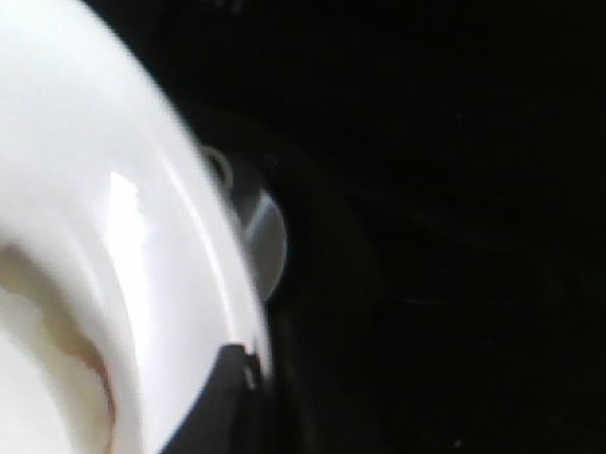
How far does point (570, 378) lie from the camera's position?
0.546 ft

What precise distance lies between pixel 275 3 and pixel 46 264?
0.096 m

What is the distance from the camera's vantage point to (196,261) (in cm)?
12.4

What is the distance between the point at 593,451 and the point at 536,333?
27 millimetres

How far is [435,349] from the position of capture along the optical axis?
174mm

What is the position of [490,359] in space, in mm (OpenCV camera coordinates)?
(43, 31, 171)

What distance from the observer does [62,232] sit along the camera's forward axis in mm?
134

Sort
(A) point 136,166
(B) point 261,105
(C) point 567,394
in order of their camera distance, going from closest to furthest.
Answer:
1. (A) point 136,166
2. (C) point 567,394
3. (B) point 261,105

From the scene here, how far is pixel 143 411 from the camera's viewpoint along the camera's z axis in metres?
0.132

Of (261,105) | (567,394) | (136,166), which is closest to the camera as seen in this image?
(136,166)

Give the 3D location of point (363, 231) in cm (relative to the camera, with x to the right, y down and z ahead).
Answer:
(1.5, 0.1, 18.0)

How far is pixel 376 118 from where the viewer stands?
0.592ft

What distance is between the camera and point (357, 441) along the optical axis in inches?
3.29

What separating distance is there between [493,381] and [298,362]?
0.082 meters

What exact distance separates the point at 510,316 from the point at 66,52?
4.49 inches

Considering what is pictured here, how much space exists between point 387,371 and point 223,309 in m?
0.067

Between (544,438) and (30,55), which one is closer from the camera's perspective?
(30,55)

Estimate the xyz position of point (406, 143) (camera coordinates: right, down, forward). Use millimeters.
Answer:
(26, -21, 179)

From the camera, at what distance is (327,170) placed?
0.599 ft

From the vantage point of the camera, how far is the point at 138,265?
0.426 ft

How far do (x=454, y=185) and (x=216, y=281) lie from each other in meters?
0.077

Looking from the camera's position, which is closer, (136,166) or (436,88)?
(136,166)

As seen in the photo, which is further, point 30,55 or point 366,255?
point 366,255
